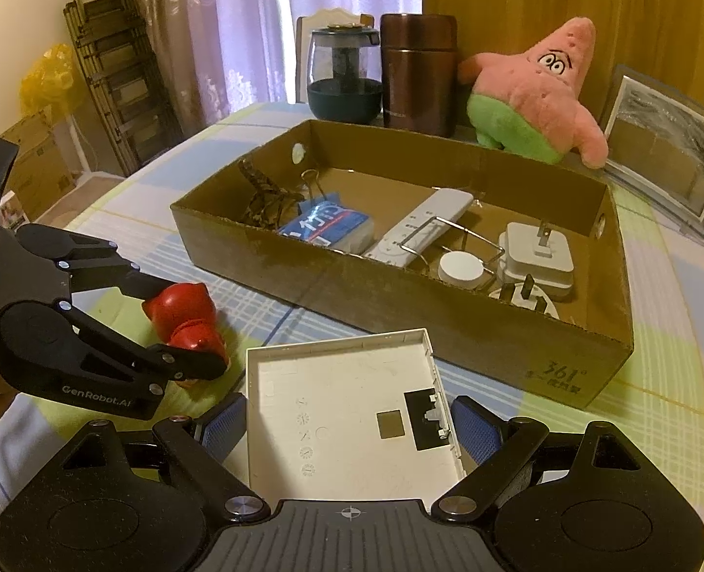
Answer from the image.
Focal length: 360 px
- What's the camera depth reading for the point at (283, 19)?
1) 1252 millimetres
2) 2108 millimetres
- 1) 1252 millimetres
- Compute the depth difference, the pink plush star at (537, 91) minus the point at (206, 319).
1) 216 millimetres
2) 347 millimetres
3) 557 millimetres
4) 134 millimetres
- 4) 134 millimetres
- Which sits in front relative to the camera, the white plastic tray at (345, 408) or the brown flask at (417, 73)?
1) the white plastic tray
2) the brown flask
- 1) the white plastic tray
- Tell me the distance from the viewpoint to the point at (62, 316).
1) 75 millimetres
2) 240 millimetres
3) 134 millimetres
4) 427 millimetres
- 3) 134 millimetres
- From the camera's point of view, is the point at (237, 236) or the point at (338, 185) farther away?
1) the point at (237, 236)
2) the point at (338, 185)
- 2) the point at (338, 185)
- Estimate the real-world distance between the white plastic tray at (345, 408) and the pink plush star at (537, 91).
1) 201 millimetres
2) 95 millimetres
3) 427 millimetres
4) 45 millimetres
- 3) 427 millimetres
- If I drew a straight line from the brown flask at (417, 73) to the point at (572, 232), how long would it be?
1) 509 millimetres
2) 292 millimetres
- 2) 292 millimetres
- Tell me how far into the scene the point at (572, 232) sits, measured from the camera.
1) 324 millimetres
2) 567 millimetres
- 1) 324 millimetres
